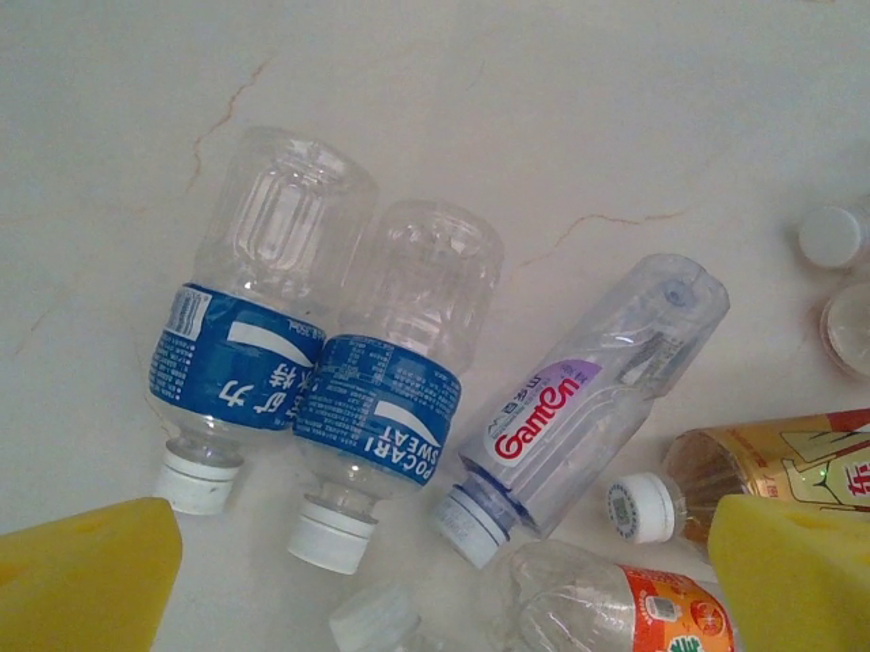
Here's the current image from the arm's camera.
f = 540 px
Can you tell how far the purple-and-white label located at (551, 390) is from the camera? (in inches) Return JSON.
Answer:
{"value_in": 9.2}
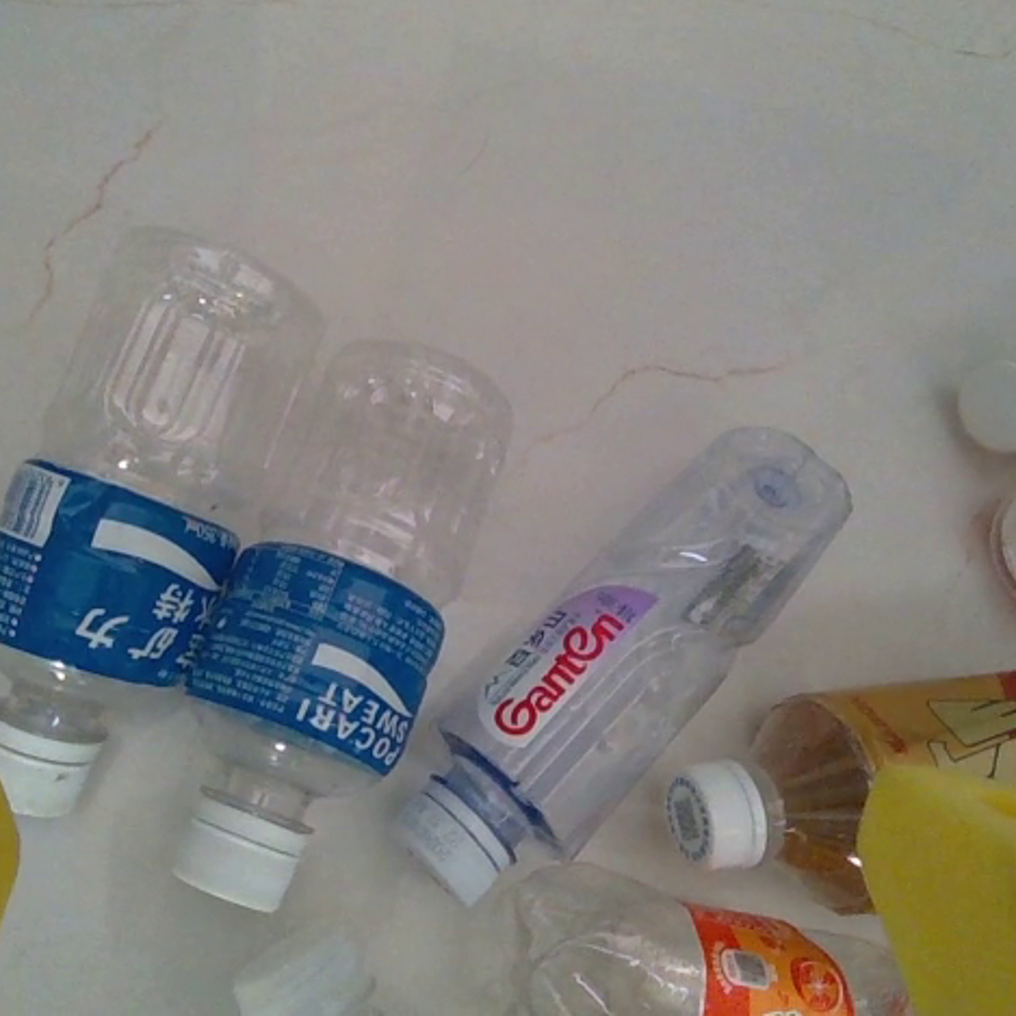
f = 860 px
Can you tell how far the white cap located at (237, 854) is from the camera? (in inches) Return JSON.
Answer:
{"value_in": 8.3}
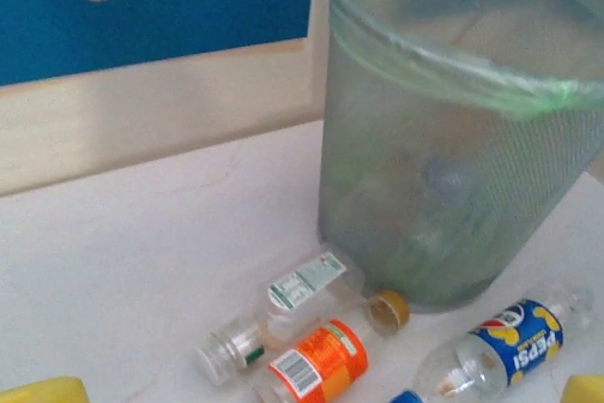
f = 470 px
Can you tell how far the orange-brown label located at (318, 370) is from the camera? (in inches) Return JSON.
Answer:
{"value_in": 14.4}
